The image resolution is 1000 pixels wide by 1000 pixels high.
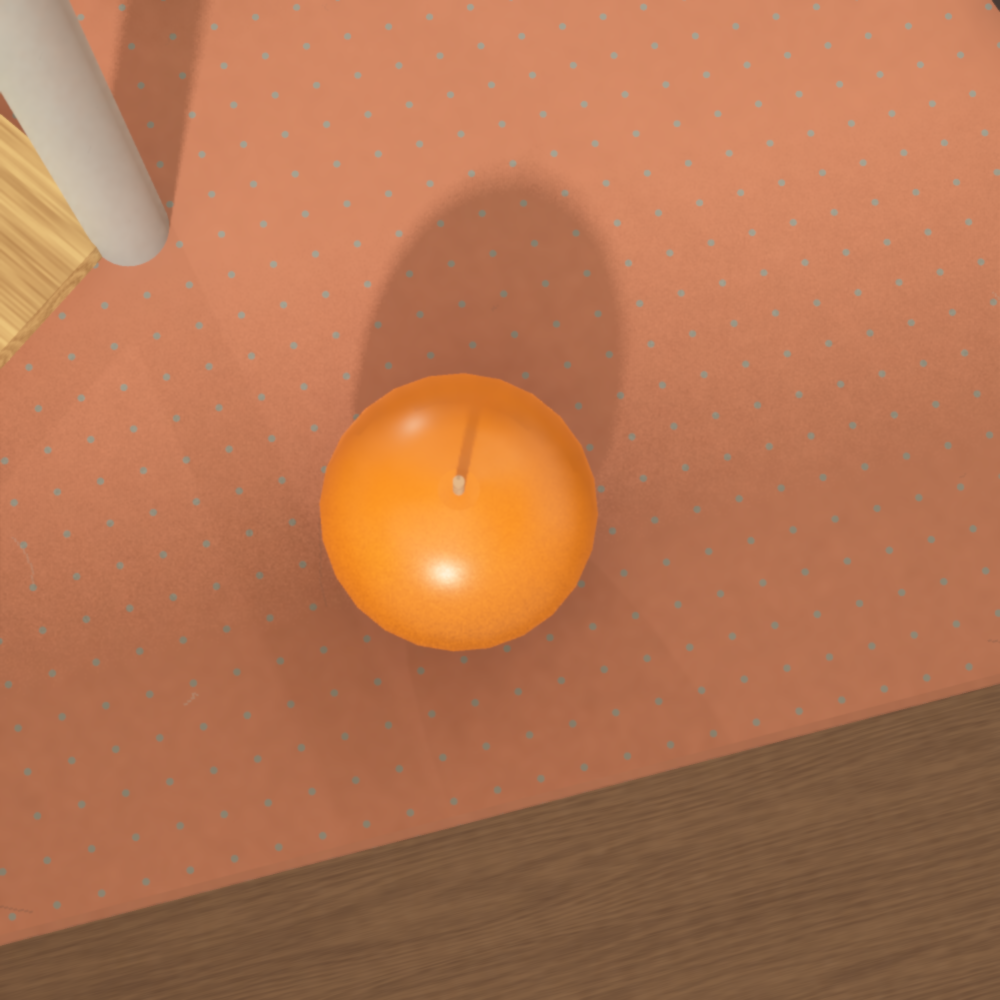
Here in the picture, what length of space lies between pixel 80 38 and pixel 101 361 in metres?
0.128

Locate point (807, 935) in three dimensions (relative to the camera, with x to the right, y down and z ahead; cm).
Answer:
(18.1, 25.7, 122.5)

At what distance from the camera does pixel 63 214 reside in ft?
1.672

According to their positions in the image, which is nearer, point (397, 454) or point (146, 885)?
point (397, 454)

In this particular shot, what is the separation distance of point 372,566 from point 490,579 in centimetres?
2.6

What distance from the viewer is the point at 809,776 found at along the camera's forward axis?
1241 millimetres

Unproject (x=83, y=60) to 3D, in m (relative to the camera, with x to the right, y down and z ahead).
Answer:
(-0.081, -0.085, 0.403)

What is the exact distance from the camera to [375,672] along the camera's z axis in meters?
0.501

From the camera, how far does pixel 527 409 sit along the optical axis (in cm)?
46.3

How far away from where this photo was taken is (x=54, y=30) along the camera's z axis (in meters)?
0.381

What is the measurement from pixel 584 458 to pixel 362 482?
0.053 metres

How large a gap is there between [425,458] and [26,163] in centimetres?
13.8

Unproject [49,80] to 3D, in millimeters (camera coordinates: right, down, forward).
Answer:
(-86, -80, 396)

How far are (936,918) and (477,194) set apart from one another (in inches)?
32.30

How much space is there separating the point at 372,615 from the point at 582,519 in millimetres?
52

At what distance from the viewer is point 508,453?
0.453m

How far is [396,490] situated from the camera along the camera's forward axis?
0.451 m

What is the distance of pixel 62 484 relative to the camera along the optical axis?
1.665 ft

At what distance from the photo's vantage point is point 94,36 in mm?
527

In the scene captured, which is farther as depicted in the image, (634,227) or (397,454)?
(634,227)
